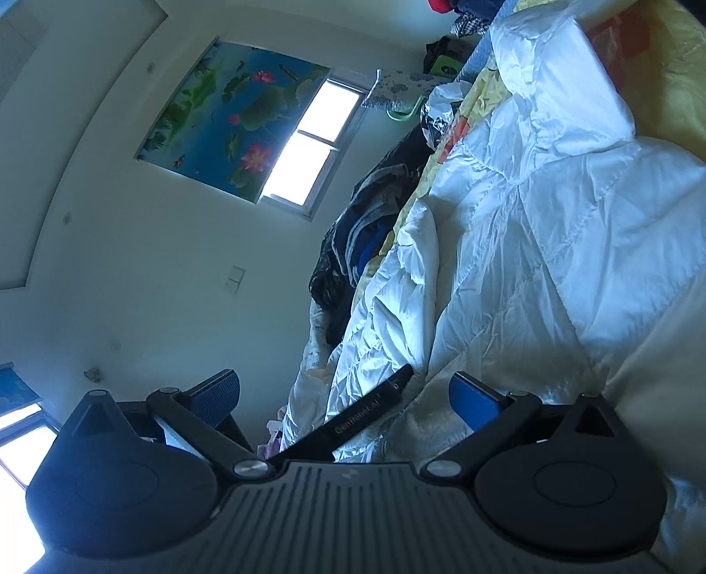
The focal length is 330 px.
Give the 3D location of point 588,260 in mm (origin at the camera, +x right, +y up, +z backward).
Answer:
(83, 13, -92)

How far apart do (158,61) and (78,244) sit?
173.7 cm

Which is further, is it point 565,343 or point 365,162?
point 365,162

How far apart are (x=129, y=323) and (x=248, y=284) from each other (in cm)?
102.0

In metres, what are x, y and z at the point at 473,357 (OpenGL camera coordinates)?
(0.063, -0.031, -0.157)

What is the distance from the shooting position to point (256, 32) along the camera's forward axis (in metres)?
2.043

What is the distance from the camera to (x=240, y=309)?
6.957 ft

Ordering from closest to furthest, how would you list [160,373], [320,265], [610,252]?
[610,252] → [320,265] → [160,373]

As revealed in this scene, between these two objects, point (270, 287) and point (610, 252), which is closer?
point (610, 252)

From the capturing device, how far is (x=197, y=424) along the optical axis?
0.072 meters

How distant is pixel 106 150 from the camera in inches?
78.29

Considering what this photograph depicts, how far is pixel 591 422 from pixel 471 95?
1.779 feet

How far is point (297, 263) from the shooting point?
2.136 metres

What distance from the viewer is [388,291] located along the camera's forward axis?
27.9 cm

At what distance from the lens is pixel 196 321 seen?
6.905ft

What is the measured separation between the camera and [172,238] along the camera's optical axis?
2079mm

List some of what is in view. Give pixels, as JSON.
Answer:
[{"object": "window", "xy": [308, 146]}]

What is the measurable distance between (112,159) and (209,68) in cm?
109.1
